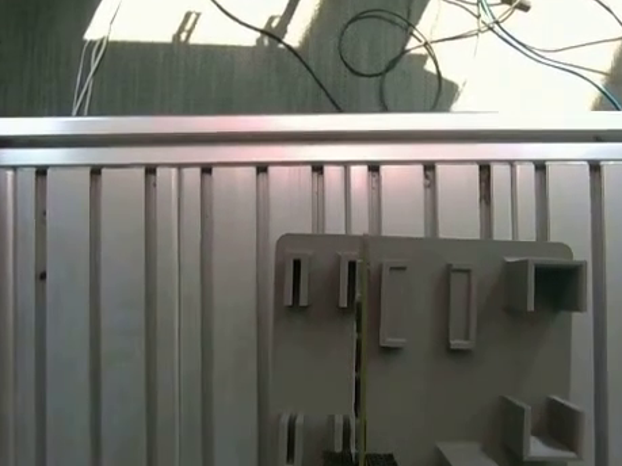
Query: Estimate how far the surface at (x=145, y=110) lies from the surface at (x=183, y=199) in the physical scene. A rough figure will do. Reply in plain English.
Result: roughly 96 cm
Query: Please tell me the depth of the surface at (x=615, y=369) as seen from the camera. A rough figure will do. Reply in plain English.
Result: It's about 37 cm away.
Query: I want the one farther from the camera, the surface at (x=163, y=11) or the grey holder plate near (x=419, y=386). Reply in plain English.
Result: The surface at (x=163, y=11) lies farther out.
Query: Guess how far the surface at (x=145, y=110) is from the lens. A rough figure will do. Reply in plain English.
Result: Around 127 cm.
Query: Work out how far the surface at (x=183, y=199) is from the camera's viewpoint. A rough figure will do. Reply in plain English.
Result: 39 cm.
